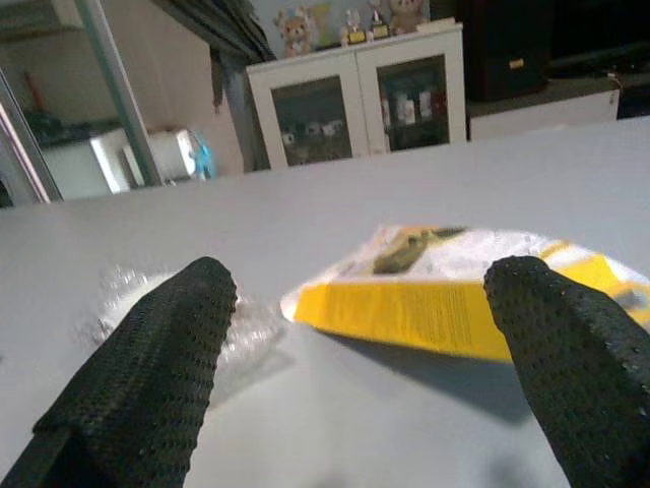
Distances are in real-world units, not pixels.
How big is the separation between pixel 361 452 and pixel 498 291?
13.2cm

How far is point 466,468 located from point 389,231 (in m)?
0.172

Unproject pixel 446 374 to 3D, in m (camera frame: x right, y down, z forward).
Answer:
(0.066, 0.073, 0.229)

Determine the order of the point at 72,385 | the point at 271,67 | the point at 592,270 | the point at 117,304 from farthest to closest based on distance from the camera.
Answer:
the point at 271,67 > the point at 117,304 > the point at 592,270 > the point at 72,385

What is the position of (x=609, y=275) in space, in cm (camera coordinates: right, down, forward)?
(12.6, 1.4, 18.2)

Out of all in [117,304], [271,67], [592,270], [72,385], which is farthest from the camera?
[271,67]

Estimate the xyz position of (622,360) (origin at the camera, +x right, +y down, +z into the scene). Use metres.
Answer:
(0.044, 0.017, 0.061)

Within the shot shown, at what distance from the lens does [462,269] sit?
0.210 m

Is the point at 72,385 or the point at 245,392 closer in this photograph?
the point at 72,385

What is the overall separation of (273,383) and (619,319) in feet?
0.684

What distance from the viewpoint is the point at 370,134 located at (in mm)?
1284

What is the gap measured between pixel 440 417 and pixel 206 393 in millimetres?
157

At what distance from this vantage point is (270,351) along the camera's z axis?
0.273 metres

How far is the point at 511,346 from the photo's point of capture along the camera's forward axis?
0.306 ft

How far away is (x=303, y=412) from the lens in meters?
0.223

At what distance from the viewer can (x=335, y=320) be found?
26.3cm

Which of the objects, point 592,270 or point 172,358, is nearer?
point 172,358

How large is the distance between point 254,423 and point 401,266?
0.119 metres

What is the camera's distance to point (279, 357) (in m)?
0.267

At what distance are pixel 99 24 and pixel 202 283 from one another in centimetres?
161.9

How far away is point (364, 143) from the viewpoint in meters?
1.294

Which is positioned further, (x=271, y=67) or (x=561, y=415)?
(x=271, y=67)

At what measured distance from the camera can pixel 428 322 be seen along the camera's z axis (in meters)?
0.204
